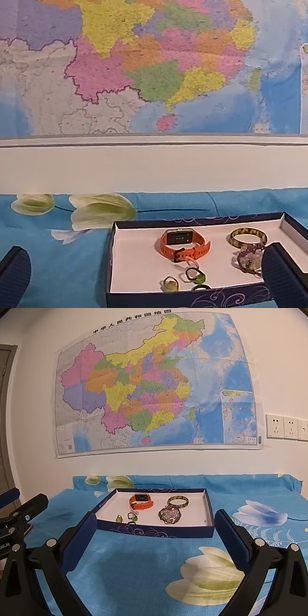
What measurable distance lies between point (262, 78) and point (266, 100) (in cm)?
4.2

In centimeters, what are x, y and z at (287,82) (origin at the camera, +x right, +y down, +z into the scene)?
(26.5, -14.4, 51.8)

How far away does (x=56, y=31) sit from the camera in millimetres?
483

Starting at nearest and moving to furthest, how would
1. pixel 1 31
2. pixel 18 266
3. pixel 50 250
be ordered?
pixel 18 266 → pixel 50 250 → pixel 1 31

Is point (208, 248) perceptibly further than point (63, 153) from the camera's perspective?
No

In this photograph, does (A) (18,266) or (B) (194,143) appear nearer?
(A) (18,266)

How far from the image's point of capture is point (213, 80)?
510mm

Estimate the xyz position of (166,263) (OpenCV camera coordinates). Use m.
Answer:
(0.018, 0.149, 0.375)

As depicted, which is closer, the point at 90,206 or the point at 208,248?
the point at 208,248

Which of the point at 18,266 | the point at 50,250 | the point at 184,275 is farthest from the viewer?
the point at 50,250

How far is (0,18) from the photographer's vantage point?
470 mm

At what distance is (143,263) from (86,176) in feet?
0.728

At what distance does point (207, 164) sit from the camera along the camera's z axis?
539mm

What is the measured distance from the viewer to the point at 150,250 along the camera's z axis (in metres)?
0.410

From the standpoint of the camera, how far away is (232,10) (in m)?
0.487

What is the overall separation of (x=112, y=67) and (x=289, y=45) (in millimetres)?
352

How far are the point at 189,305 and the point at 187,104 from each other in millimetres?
350

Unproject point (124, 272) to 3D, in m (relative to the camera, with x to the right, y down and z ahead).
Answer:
(-0.038, 0.154, 0.351)

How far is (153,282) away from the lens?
333 millimetres

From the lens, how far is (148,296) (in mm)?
266

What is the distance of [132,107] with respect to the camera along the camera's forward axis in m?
0.514

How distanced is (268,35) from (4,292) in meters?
0.573

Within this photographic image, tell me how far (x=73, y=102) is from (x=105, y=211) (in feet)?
0.685
